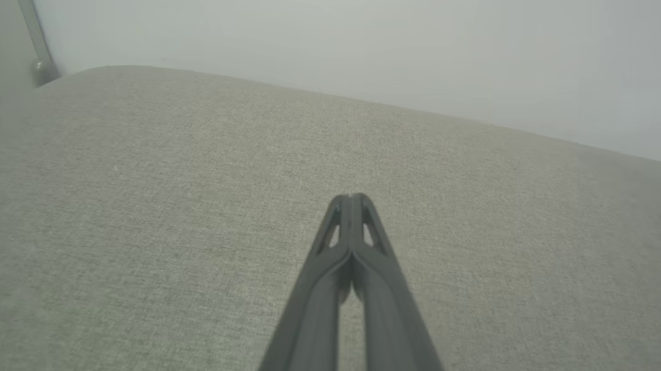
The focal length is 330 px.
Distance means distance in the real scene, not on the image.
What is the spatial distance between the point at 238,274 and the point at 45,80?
0.813 metres

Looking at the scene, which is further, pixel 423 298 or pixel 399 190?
pixel 399 190

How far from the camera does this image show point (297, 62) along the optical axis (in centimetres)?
65.6

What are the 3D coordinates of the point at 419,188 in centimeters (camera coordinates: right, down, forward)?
(8.3, 0.2, 29.6)

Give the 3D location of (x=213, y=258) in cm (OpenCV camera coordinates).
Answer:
(-7.5, 4.7, 21.9)

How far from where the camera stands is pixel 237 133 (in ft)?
1.107

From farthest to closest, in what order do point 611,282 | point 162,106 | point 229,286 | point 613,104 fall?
1. point 613,104
2. point 162,106
3. point 611,282
4. point 229,286

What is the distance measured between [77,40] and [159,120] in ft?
1.812

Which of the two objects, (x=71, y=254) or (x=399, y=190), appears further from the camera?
(x=399, y=190)

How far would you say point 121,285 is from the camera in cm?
20.0

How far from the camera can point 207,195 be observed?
261 mm

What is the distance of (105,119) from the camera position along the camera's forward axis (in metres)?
0.339

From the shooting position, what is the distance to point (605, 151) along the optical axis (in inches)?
16.91

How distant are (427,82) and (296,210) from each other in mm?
494

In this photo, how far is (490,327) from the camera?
0.200 metres

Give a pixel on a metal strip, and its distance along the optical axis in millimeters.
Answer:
(28, 17), 661 millimeters

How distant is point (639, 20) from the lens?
0.508 metres

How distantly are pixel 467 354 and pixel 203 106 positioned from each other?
0.354 metres
